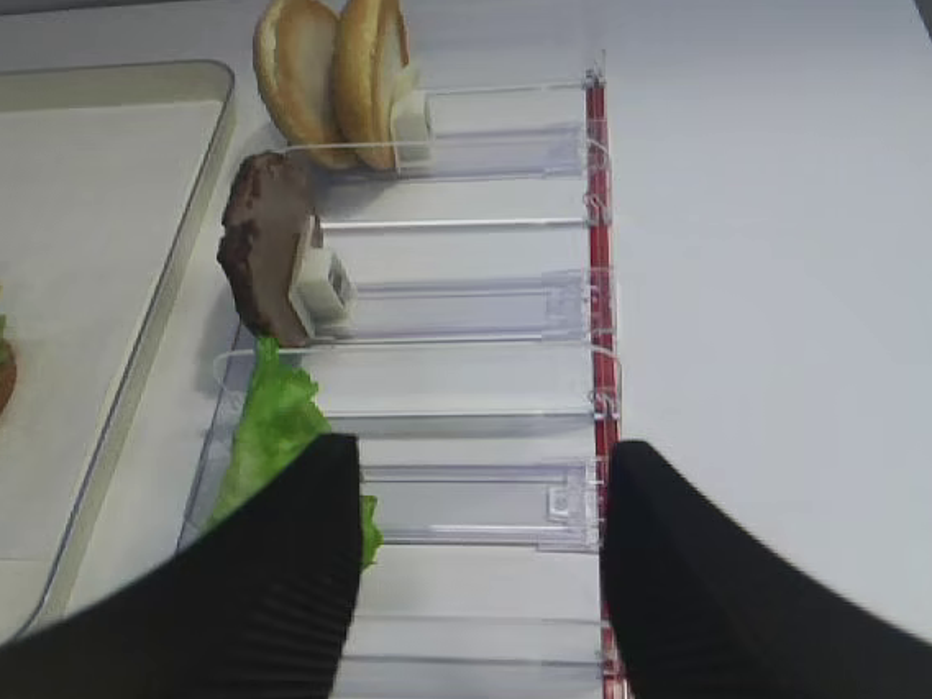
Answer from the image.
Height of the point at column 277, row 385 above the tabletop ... 3.5 in
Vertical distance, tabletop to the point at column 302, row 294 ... 1.4 in
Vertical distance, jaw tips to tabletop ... 8.3 in
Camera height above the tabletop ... 12.8 in
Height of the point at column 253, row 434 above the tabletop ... 2.9 in
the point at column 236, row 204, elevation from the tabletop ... 3.6 in
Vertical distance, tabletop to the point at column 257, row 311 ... 2.4 in
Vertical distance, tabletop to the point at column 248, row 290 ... 2.8 in
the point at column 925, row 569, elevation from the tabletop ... 0.0 in
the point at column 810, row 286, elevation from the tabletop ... 0.0 in
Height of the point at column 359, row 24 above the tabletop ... 3.8 in
